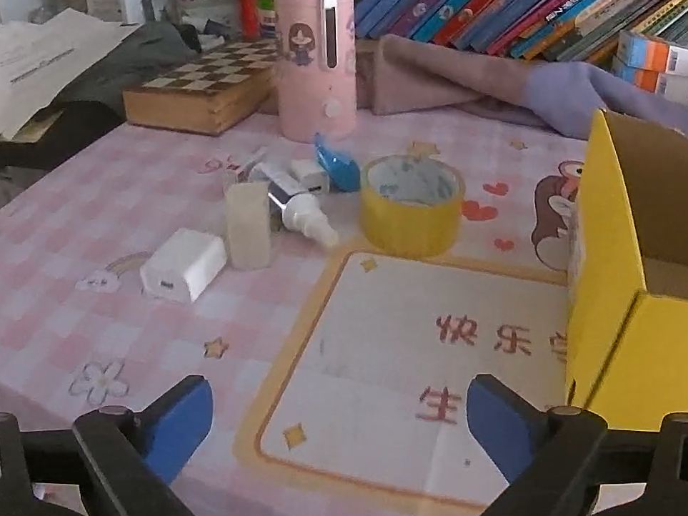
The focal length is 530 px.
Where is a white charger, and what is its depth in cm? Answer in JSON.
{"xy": [183, 274], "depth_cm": 35.0}
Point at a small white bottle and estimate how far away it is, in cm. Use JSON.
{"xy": [300, 210], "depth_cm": 41.1}
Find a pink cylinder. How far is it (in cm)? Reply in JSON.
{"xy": [316, 61], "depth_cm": 51.0}
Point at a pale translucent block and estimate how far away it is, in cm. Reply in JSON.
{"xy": [248, 225], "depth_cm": 37.4}
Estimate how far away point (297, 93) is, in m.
0.535
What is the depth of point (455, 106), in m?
0.647
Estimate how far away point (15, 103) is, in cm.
64.4
